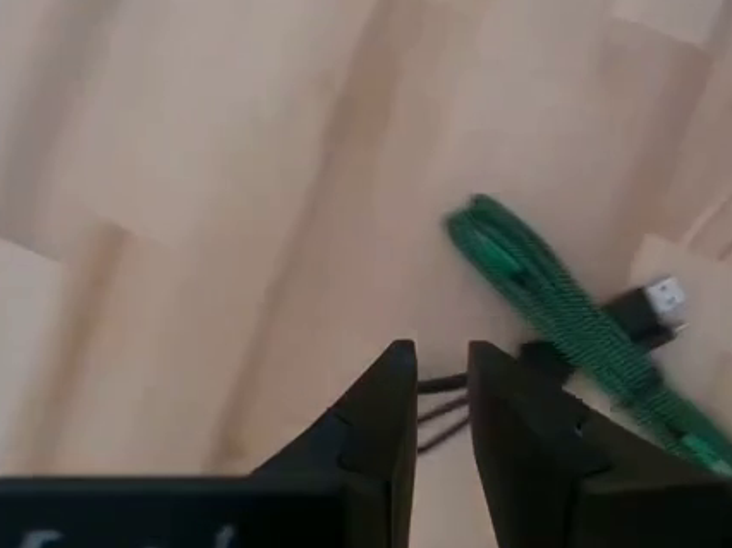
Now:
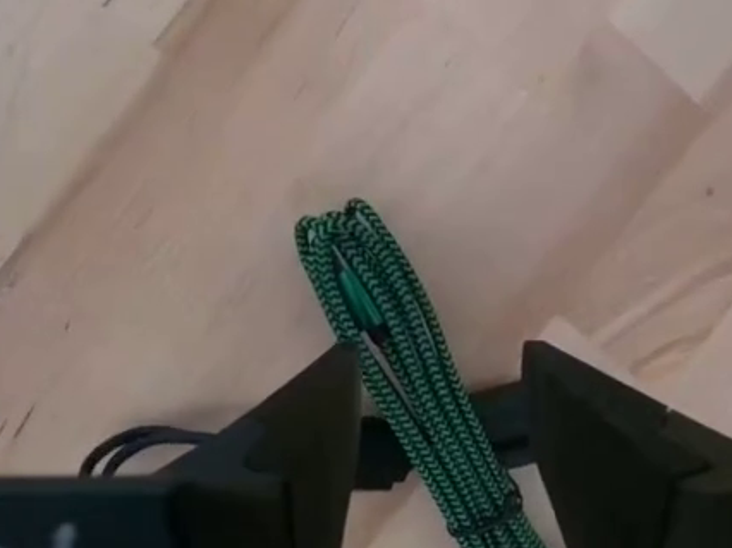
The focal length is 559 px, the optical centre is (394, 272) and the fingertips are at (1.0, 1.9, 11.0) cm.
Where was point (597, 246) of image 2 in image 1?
[660, 173]
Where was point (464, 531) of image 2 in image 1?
[634, 403]
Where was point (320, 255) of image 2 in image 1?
[464, 236]
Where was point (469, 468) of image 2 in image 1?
[620, 358]
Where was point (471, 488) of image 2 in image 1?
[626, 371]
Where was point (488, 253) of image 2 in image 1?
[581, 200]
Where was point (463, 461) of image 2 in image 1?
[613, 354]
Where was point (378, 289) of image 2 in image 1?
[513, 245]
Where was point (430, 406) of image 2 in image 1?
[574, 323]
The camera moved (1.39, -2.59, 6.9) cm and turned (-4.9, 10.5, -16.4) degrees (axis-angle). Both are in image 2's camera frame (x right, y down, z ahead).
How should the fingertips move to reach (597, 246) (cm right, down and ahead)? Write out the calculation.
Same point in image 1: (660, 173)
Lens distortion: small
Corrected for the turn = (660, 173) rotated by (4.9, -10.5, 16.4) degrees = (569, 193)
Disparity in y = 193 - 246 = -53 px
Pixels from centre = 193 - 272 = -79 px
Depth = (focal length * move down - pixels from centre * move ahead) / disparity = (559 * (-2.59) - (-79) * 6.9) / (-53) = (-1447.81 - (-545.1)) / (-53) = -902.71 / (-53) = 17.0 cm
Right of the camera = (x - centre x) * depth / focal length = (597 - 394) * 17.0 / 559 = 6.2 cm
Down from the camera = (y - centre y) * depth / focal length = (246 - 272) * 17.0 / 559 = -0.8 cm
From the fingertips = (right, down, depth) - fingertips = (6.2, -0.8, 17.0) - (1.0, 1.9, 11.0) = (5.2, -2.7, 6.0) cm
Between the fingers? no
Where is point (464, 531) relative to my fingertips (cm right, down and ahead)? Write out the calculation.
Same point in image 1: (634, 403)
Lens distortion: small
Corrected for the turn = (634, 403) rotated by (4.9, -10.5, 16.4) degrees = (482, 392)
Disparity in y = 392 - 531 = -139 px
Pixels from centre = 392 - 272 = 120 px
Depth = (focal length * move down - pixels from centre * move ahead) / disparity = (559 * (-2.59) - 120 * 6.9) / (-139) = (-1447.81 - 828) / (-139) = -2275.81 / (-139) = 16.4 cm
Right of the camera = (x - centre x) * depth / focal length = (464 - 394) * 16.4 / 559 = 2.1 cm
Down from the camera = (y - centre y) * depth / focal length = (531 - 272) * 16.4 / 559 = 7.6 cm
From the fingertips = (right, down, depth) - fingertips = (2.1, 7.6, 16.4) - (1.0, 1.9, 11.0) = (1.1, 5.7, 5.4) cm
Between the fingers? no
